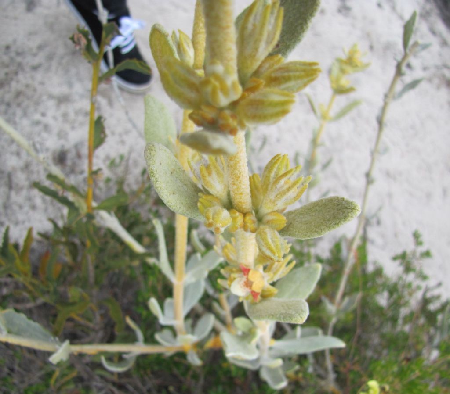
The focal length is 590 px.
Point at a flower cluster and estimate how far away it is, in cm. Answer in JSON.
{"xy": [251, 224], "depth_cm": 16.4}
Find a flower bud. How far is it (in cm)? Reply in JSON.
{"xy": [184, 48], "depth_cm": 17.9}
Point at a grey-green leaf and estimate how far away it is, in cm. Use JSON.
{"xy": [319, 218], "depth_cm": 16.0}
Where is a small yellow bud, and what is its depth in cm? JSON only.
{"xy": [292, 76], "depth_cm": 14.2}
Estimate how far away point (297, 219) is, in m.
0.167
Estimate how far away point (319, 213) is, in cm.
16.1
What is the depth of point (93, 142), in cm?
24.7
